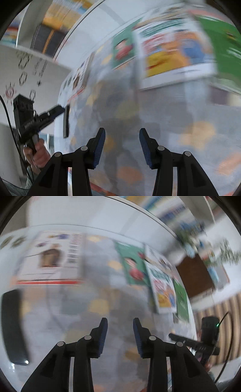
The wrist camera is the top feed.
the patterned tablecloth at [172, 120] depth ... 12.2 centimeters
depth of pixel [113, 91] ... 22.1 centimeters
camera-to-pixel [65, 61] distance ... 51.1 centimeters
measured depth of pixel [107, 70] ... 26.2 centimeters
